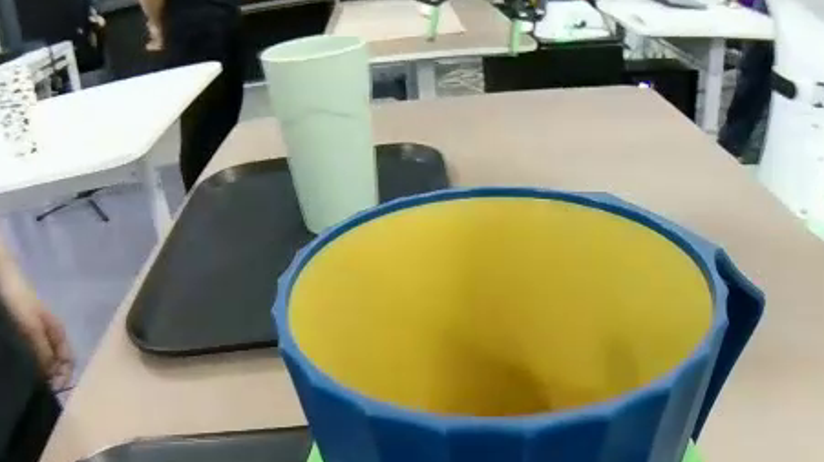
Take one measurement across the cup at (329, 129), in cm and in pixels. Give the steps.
Physical size ≈ 7.4 cm
Endpoints: (283, 141), (370, 120)
Apparent size = √((370 - 283)² + (141 - 120)²) = 89 px
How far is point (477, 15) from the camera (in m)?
2.129
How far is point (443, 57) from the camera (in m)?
1.666
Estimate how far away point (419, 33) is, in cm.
188.9
